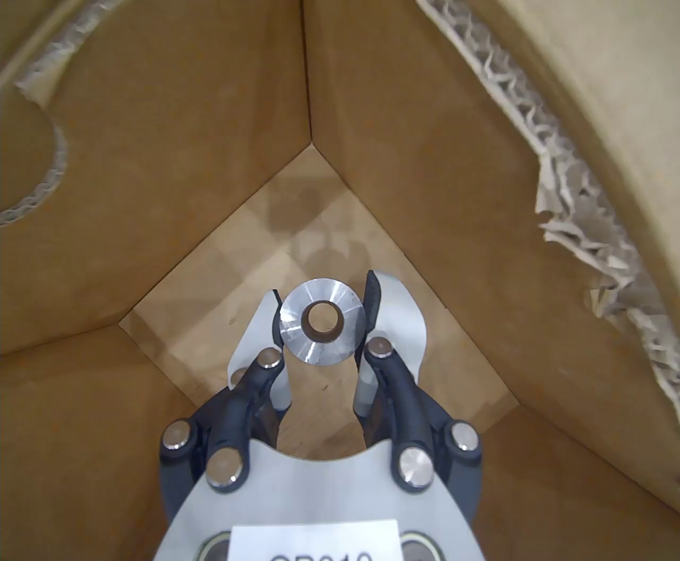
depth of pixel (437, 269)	17 centimeters
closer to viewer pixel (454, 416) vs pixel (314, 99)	Pixel (314, 99)
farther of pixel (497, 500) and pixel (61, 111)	Pixel (497, 500)
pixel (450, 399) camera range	22 centimeters
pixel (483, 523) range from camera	17 centimeters
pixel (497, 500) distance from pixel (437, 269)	17 centimeters
